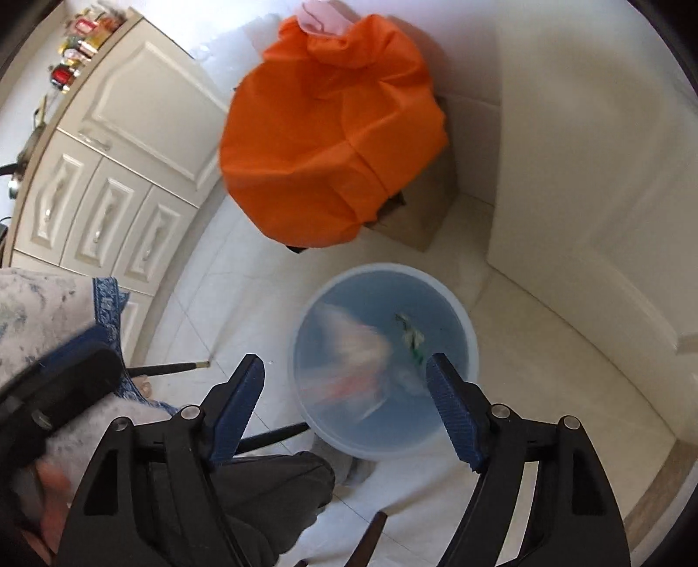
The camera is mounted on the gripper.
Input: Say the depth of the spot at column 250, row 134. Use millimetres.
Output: About 330 millimetres.
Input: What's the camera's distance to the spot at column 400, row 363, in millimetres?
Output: About 485 millimetres.
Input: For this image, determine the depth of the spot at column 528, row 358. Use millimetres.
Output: About 447 millimetres.
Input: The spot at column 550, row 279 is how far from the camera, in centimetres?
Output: About 35.0 centimetres.
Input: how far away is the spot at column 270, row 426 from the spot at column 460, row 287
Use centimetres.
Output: About 60.2 centimetres.
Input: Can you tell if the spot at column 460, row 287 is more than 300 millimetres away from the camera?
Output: Yes.
